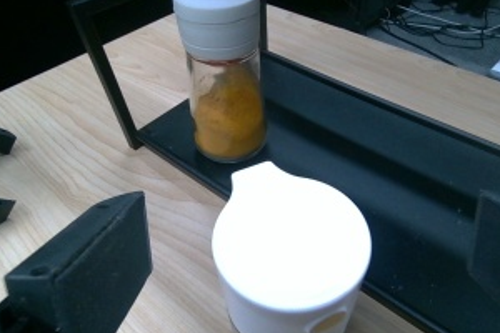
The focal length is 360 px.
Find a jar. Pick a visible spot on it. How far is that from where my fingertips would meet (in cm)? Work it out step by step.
Where the fingertips would meet: at (301, 200), depth ≈ 11.2 cm
Jar: at (215, 4), depth ≈ 22.1 cm
Ahead = object depth − fingertip depth = 22.1 − 11.2 = 10.9 cm
Right of the fingertips ≈ -4.4 cm
Down from the fingertips ≈ -11.4 cm
Straight-line distance = √(ahead² + right² + down²) = √(10.9² + (-4.4)² + (-11.4)²) = 16.4 cm
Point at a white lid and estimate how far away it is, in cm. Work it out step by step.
Location: (292, 238)
Opposite edges: (213, 236), (357, 290)
Size in the image = √((357 − 213)² + (290 − 236)²) = 154 px
Real size ≈ 5.4 cm
Depth = focal length × real size ÷ size in the image = 360 × 5.4 ÷ 154 = 12.6 cm
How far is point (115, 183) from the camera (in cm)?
32.7
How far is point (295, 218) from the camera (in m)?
0.14
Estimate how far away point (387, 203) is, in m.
0.29
